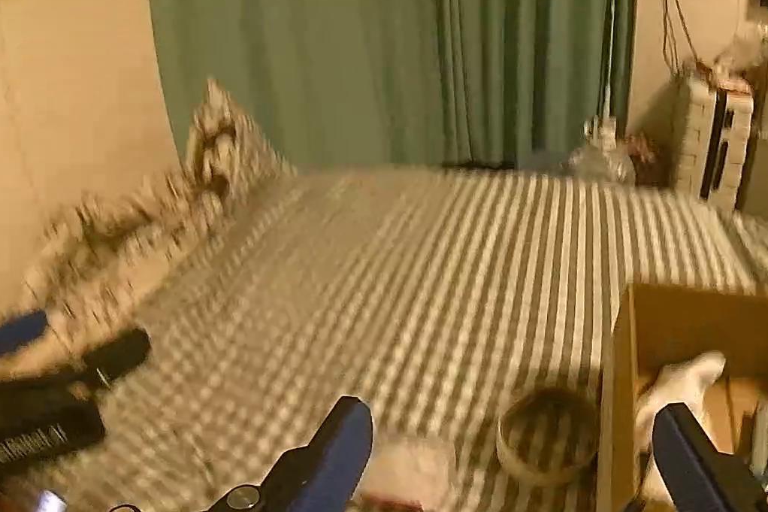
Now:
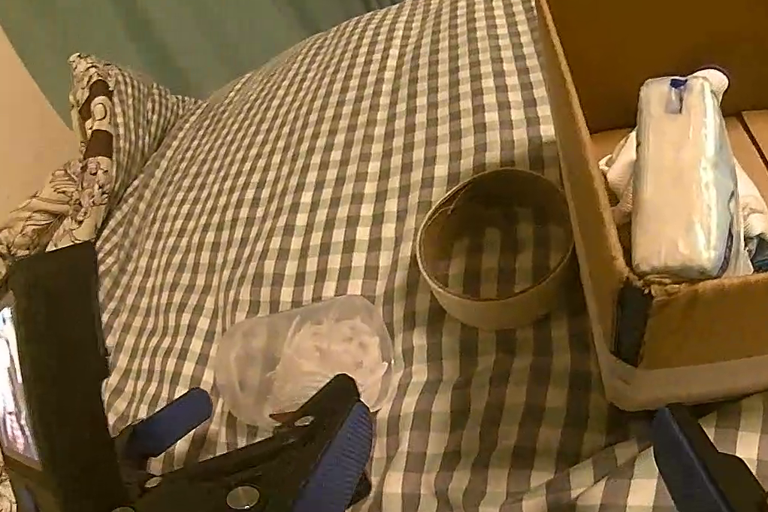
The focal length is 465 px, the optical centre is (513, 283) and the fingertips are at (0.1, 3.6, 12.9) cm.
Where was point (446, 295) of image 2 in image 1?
[512, 458]
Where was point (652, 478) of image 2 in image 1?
out of view
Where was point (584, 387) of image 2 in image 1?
out of view
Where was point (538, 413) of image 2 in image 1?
out of view
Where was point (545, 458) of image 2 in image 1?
out of view
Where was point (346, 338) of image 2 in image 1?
[433, 462]
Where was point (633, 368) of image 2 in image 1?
out of view
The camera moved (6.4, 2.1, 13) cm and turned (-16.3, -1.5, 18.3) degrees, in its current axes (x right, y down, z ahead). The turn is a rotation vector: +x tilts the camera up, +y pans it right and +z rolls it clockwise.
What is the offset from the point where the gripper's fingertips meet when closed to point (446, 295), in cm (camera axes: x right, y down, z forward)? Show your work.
Match in image 1: (512, 458)
Lens distortion: small
Corrected for the turn = (512, 458) rotated by (16.3, 1.5, -18.3) degrees = (555, 311)
Disparity in x = 555 - 446 = 109 px
Pixels from centre = 555 - 513 = 42 px
Depth = (focal length · move right - pixels from centre · move ahead) / disparity = (465 · 6.4 - 42 · 13) / 109 = (2976 - 546) / 109 = 2430 / 109 = 22.3 cm
Right of the camera = (x - centre x) · depth / focal length = (446 - 513) · 22.3 / 465 = -3.2 cm
Down from the camera = (y - centre y) · depth / focal length = (295 - 283) · 22.3 / 465 = 0.6 cm
Offset = (right, down, depth) - fingertips = (-3.2, 0.6, 22.3) - (0.1, 3.6, 12.9) = (-3.3, -3.0, 9.4) cm
Between the fingers? no
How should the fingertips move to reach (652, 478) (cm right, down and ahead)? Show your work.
Match in image 1: out of view, so can't triangulate
Depth by eye ≈ 14.6 cm
Right of the camera ≈ 4.8 cm
Down from the camera ≈ 6.8 cm
Offset = (right, down, depth) - fingertips = (4.8, 6.8, 14.6) - (0.1, 3.6, 12.9) = (4.7, 3.2, 1.7) cm
Between the fingers? no
